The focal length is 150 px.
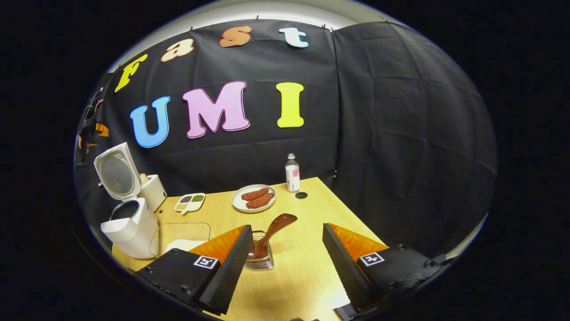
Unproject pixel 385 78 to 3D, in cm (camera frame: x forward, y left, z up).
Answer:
(52.4, -57.6, 56.1)

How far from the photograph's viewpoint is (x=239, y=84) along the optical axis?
2.118 ft

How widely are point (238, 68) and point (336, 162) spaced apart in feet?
3.194

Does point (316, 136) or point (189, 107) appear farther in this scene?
point (316, 136)

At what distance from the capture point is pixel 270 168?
0.840 m

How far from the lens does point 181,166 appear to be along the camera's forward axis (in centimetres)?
67.0

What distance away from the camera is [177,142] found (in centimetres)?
62.6

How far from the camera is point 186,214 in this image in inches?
19.25

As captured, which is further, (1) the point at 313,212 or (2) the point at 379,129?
(2) the point at 379,129

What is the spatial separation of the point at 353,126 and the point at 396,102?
354 millimetres

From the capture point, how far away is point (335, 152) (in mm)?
989

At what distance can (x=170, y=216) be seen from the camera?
1.501 feet

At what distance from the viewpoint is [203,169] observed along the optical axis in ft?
2.359

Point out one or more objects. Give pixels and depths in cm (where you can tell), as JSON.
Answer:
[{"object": "beige box", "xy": [154, 192]}, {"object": "wooden spoon", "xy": [270, 229]}, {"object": "white rice cooker", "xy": [129, 227]}, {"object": "table", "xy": [329, 209], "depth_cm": 49.6}, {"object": "wire chopstick holder", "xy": [259, 257]}, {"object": "bottle", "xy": [292, 173], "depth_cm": 61.2}]

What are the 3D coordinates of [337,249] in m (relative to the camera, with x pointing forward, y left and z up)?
(0.089, -0.041, -0.076)

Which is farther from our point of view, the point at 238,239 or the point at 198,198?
the point at 198,198

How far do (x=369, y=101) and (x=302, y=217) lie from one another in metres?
0.811

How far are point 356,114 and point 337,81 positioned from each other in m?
0.361
